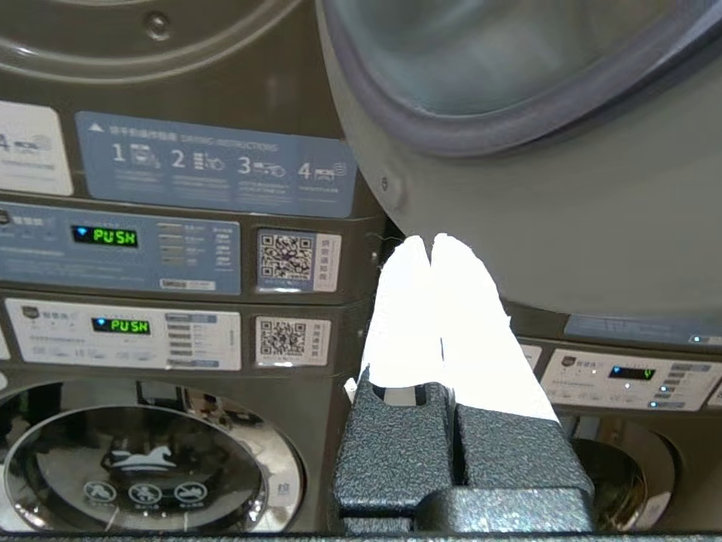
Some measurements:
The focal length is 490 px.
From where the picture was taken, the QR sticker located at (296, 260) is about 24 in away.
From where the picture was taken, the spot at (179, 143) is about 20 in away.
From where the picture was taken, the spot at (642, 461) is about 33 in away.
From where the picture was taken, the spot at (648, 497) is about 35 in away.
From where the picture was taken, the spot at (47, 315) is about 25 in away.
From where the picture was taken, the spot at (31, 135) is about 20 in away.
